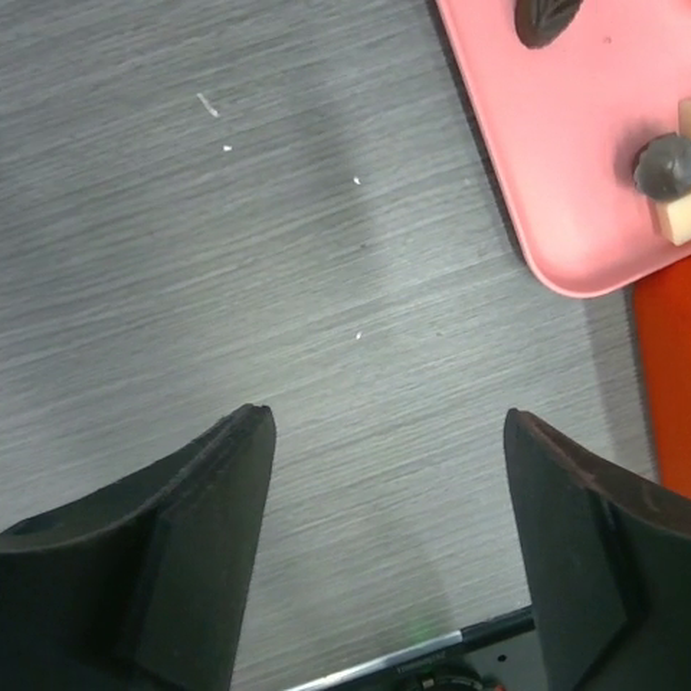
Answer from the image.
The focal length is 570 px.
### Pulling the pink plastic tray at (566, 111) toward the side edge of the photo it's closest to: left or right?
right

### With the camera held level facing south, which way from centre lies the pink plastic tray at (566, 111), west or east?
west

